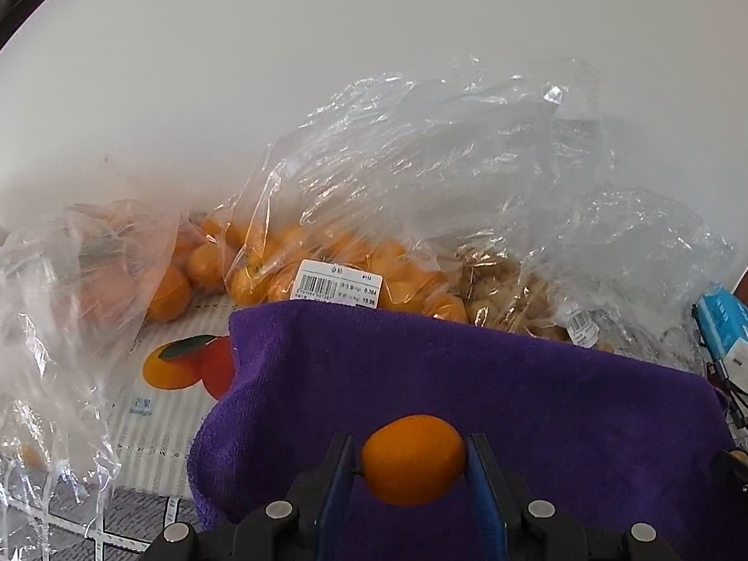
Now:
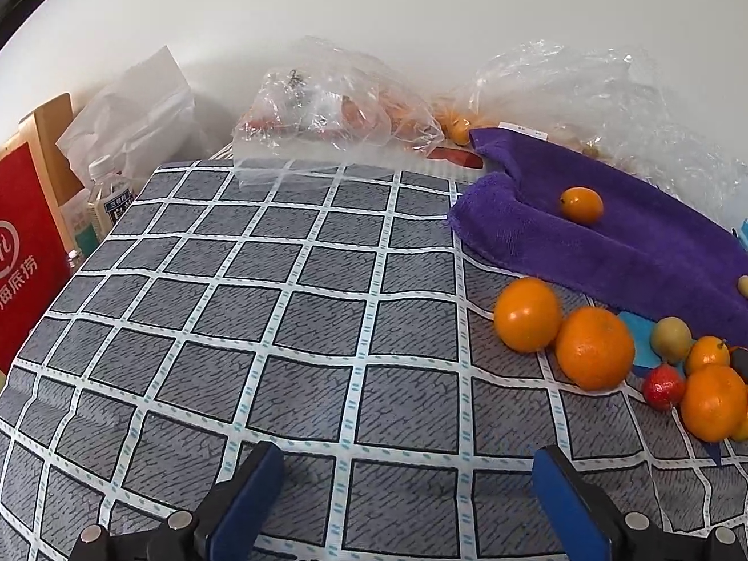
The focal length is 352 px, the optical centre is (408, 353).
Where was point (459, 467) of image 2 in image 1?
out of view
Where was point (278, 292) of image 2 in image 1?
out of view
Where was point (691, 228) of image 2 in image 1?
[641, 394]
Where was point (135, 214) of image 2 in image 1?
out of view
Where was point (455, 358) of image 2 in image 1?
out of view
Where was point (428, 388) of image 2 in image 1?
out of view
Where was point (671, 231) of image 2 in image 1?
[605, 418]
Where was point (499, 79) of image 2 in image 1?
[307, 164]
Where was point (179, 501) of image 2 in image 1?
out of view
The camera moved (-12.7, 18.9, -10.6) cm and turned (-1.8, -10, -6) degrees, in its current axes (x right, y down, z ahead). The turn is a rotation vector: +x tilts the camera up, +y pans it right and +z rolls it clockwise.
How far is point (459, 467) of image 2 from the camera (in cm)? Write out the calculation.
Same point in image 1: out of view, so can't triangulate
Depth by eye: about 11.8 cm
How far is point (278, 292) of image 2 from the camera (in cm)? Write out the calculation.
Same point in image 1: out of view, so can't triangulate
Depth by eye: about 16.1 cm
